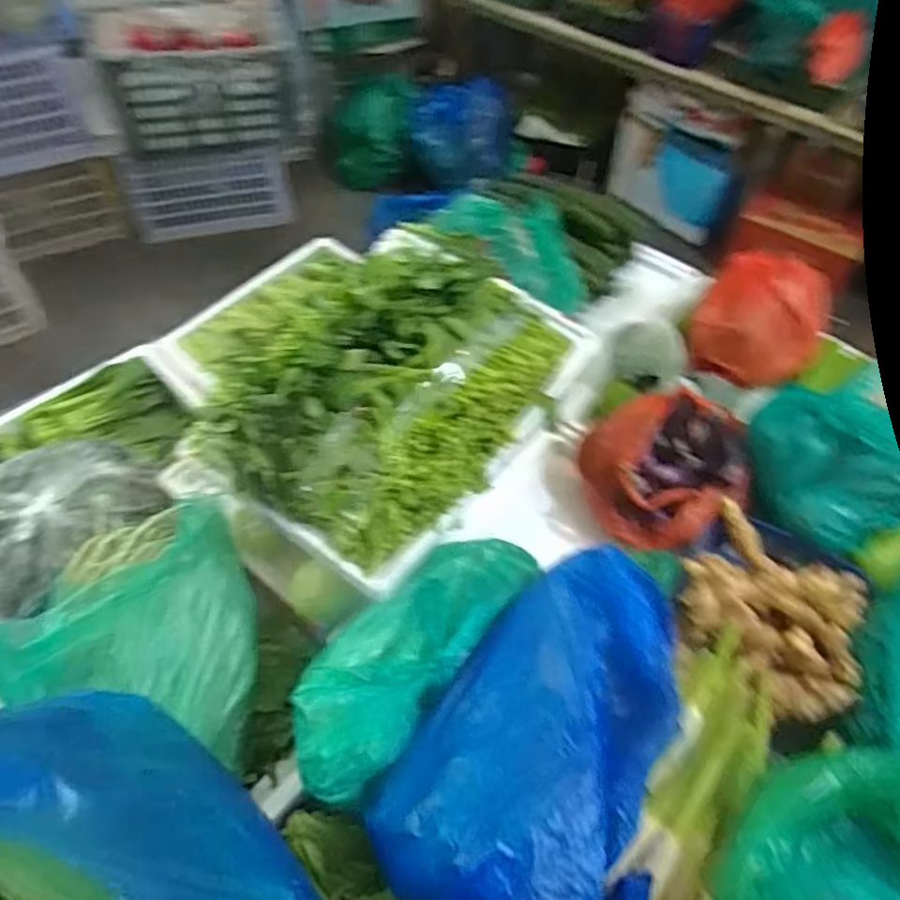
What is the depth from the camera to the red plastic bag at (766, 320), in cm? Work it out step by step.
Edges: (686, 321), (829, 320)
Real size across the line of sight: about 27.2 cm
Size in pixels = sqrt((829 - 686)^2 + (321 - 320)^2) = 143 px
Focal length: about 670 px
Depth = focal length * real size / size in pixels = 670 * 27.2 / 143 = 127.4 cm
